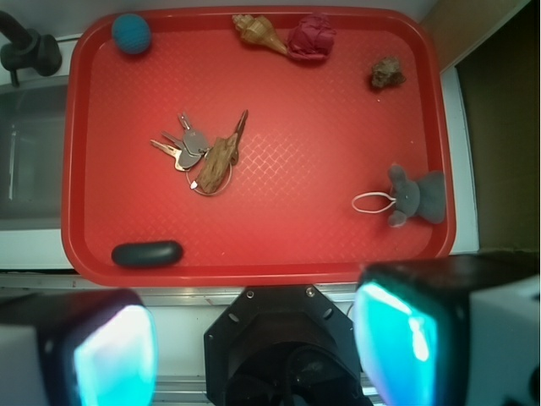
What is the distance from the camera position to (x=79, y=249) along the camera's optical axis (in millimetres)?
279

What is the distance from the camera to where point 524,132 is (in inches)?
9.30

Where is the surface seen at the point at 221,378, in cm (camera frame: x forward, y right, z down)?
(25.1, -3.3, 15.8)

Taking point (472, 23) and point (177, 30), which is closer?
point (472, 23)

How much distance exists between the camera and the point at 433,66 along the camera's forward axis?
0.967 feet

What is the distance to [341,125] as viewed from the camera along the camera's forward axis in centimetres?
30.0

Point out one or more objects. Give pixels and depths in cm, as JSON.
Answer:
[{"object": "plastic pickle", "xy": [147, 253], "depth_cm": 26.4}]

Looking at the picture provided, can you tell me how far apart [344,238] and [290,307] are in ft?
0.298

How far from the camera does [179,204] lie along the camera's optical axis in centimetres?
29.0

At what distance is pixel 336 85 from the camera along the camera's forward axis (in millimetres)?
304

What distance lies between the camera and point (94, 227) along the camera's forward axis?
0.944ft

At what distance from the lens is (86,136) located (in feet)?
0.965

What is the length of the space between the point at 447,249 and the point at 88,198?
0.383 metres

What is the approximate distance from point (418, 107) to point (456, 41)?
0.075 meters

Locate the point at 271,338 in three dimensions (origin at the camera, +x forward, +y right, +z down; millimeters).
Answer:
(210, 11, 100)

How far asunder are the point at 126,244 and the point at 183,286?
2.75 inches
